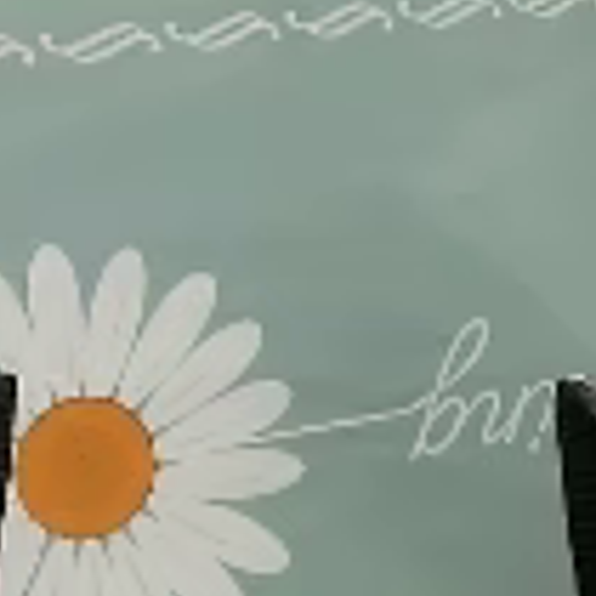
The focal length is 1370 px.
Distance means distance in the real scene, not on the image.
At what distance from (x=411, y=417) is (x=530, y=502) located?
46mm

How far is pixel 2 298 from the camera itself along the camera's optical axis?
0.37 meters

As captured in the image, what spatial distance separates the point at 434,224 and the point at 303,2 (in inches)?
2.96

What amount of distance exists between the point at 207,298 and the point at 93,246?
0.04 meters

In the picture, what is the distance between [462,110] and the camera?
40.5 centimetres

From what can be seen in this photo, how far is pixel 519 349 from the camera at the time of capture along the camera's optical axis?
41.0 cm

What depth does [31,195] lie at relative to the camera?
0.37 meters

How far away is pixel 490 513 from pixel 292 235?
0.335 feet

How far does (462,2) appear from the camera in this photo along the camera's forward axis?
0.41 meters

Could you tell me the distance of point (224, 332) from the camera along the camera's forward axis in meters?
0.38

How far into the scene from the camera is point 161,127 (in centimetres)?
37.8

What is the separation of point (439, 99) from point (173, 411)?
4.75 inches

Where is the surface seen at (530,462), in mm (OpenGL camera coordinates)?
(69, -49, -411)

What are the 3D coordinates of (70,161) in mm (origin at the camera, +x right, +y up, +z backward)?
(-62, 37, -371)

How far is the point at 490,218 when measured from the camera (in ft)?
1.34

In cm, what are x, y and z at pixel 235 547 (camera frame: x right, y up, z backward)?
(-1.7, -6.9, -38.4)

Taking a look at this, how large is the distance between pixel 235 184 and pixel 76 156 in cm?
4.5

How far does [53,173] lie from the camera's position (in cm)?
37.0
